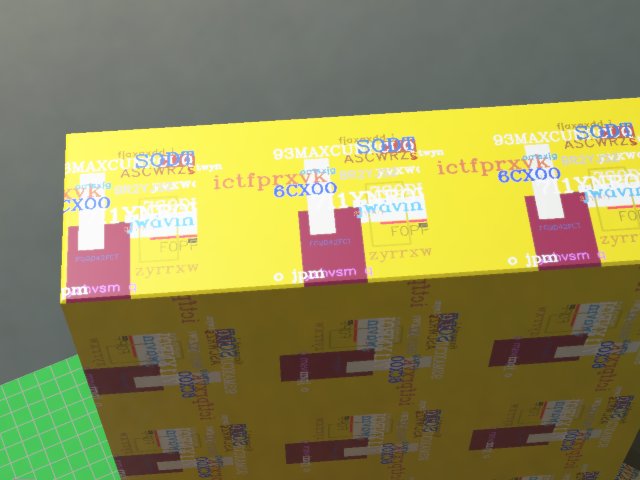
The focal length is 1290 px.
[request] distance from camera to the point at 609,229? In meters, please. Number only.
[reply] 0.353
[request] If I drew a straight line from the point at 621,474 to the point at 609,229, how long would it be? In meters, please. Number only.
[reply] 0.214
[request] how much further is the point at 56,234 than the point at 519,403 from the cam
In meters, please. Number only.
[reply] 0.496
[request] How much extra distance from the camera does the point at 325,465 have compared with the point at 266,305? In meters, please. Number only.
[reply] 0.096
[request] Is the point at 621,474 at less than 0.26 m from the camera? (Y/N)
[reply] N
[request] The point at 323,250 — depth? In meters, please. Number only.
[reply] 0.349
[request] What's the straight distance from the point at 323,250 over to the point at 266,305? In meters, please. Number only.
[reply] 0.022
